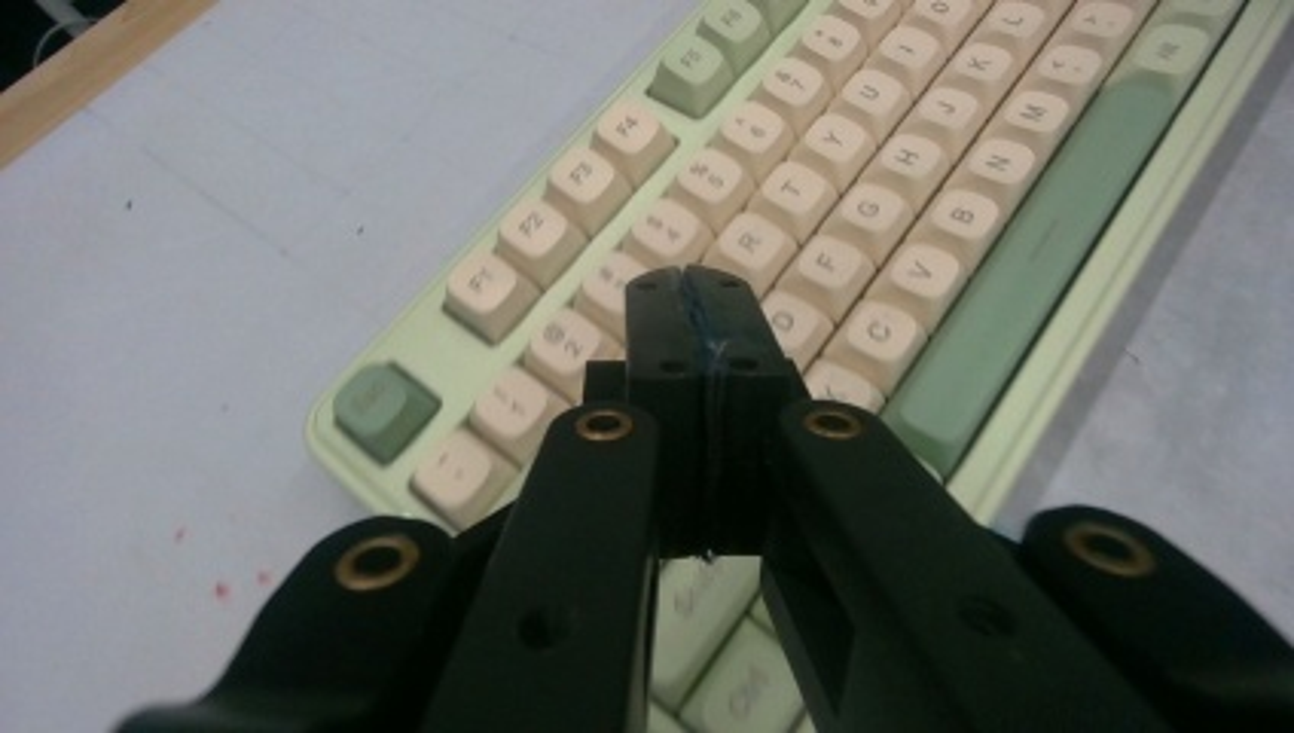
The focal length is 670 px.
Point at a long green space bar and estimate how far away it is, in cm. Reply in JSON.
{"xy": [944, 398], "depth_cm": 13.9}
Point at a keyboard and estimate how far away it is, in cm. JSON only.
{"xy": [923, 160], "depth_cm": 16.4}
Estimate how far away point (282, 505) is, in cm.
18.6
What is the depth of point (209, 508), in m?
0.189
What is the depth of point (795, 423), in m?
0.080
